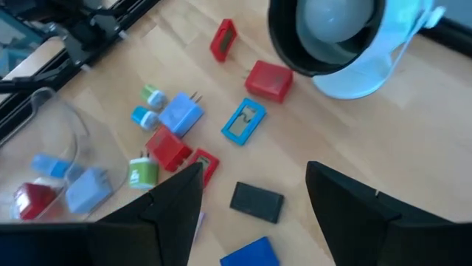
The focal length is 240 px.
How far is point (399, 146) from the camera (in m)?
0.281
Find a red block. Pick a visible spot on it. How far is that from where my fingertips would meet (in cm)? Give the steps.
Where the fingertips would meet: at (258, 173), depth ≈ 10.9 cm
Red block: at (269, 80), depth ≈ 33.8 cm
Ahead = object depth − fingertip depth = 33.8 − 10.9 = 22.9 cm
Right of the fingertips ≈ 3.8 cm
Down from the fingertips ≈ -9.2 cm
Total distance = √(ahead² + right² + down²) = √(22.9² + 3.8² + (-9.2)²) = 25.0 cm
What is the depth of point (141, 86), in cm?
45.0
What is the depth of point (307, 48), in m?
0.260
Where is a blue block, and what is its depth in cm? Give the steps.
Location: (89, 191)
Opposite edges: (77, 179), (98, 203)
Size in pixels = √((98 − 77)² + (203 − 179)²) = 32 px
True size ≈ 5.0 cm
Distance = focal length × true size ÷ size in pixels = 240 × 5.0 ÷ 32 = 37.5 cm
